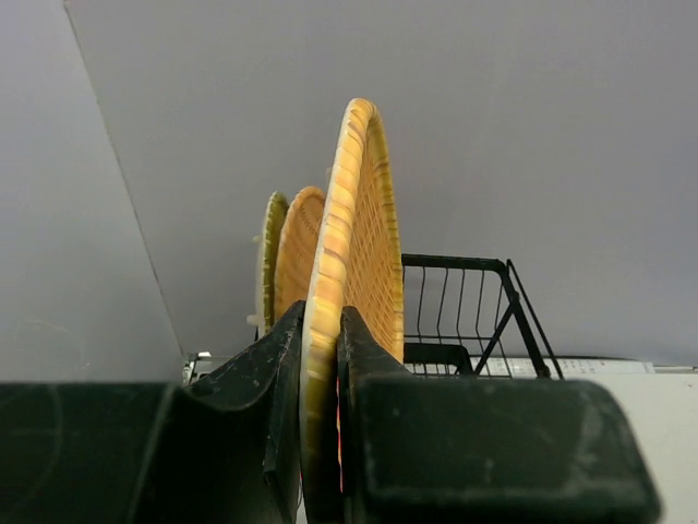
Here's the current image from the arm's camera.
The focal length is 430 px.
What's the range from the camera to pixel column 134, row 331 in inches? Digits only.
20.1

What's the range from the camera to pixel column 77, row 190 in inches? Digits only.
15.1

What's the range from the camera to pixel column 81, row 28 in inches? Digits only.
14.2

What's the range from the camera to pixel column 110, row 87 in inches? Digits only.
15.6

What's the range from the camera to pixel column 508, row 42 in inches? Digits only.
15.1

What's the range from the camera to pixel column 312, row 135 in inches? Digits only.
17.2

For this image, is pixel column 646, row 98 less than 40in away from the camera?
Yes

